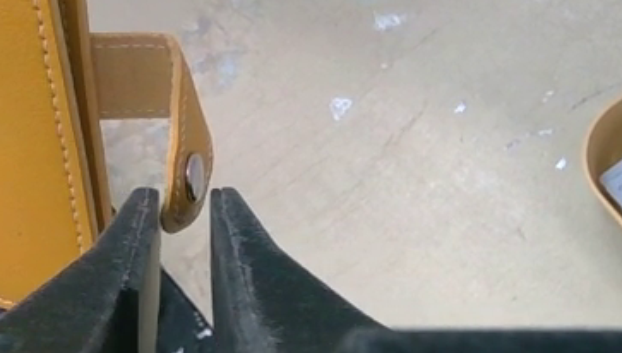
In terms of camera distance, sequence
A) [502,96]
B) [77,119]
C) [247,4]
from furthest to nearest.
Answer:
[247,4] > [502,96] > [77,119]

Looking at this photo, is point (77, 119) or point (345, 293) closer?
point (77, 119)

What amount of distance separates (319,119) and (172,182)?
39.8 cm

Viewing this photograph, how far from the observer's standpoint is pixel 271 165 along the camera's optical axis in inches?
21.71

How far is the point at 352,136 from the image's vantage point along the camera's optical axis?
528 millimetres

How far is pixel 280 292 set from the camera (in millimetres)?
93

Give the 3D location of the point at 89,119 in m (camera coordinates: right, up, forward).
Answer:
(-0.043, 0.011, 0.140)

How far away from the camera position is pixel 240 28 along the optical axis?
1.960ft

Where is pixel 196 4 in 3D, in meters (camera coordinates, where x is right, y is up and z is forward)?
(-0.099, 0.148, 0.627)

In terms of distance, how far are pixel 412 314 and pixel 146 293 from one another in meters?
0.396

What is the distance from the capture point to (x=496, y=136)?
0.484 m

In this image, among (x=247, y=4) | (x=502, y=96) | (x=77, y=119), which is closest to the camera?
(x=77, y=119)

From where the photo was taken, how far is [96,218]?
153mm

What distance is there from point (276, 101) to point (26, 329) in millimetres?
493

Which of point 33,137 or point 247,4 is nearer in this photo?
point 33,137

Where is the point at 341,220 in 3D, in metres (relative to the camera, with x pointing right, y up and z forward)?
(0.019, -0.029, 0.516)

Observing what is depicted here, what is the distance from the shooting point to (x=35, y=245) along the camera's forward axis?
0.512 feet

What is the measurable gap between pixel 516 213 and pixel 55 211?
362 millimetres

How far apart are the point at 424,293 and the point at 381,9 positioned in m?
0.204

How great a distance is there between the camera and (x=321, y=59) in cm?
55.5

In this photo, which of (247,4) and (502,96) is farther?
(247,4)

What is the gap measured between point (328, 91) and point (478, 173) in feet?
0.412

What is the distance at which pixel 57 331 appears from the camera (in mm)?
76
